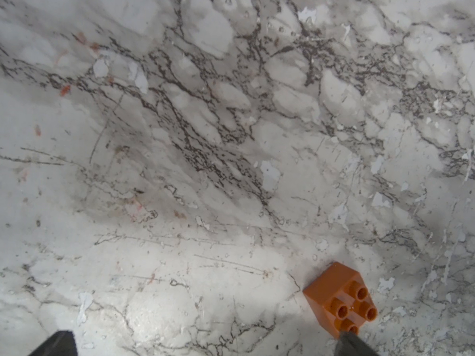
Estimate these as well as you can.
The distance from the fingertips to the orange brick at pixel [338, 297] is 10.9 cm.
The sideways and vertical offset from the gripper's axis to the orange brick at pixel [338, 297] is 8.4 cm to the right and 4.0 cm down.
